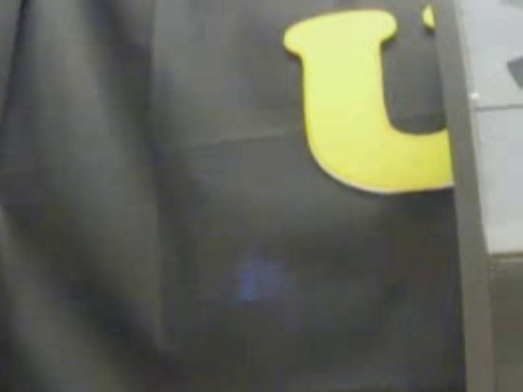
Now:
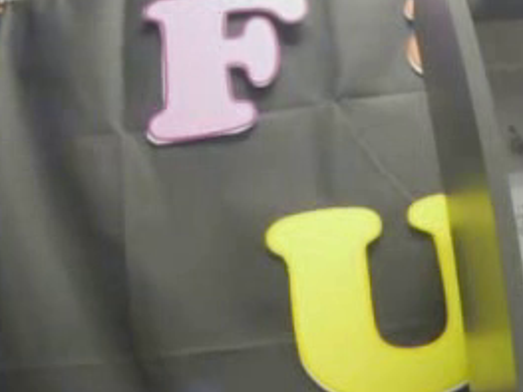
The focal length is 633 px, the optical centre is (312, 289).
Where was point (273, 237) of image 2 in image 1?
[291, 38]
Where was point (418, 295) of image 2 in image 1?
[429, 86]
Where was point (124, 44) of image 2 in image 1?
out of view
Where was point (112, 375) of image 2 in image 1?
[131, 175]
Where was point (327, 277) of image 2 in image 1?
[340, 72]
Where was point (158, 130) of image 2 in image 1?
out of view
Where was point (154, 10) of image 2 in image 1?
out of view
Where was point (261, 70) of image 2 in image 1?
out of view
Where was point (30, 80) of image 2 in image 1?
out of view
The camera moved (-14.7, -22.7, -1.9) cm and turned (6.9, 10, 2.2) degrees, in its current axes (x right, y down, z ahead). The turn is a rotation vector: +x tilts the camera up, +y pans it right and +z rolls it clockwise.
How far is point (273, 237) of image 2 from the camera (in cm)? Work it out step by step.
Match in image 1: (291, 38)
Lens distortion: too large to triangulate
Depth ~ 92.4 cm
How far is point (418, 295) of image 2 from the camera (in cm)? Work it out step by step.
Match in image 1: (429, 86)
Lens distortion: too large to triangulate
Depth ~ 89.6 cm
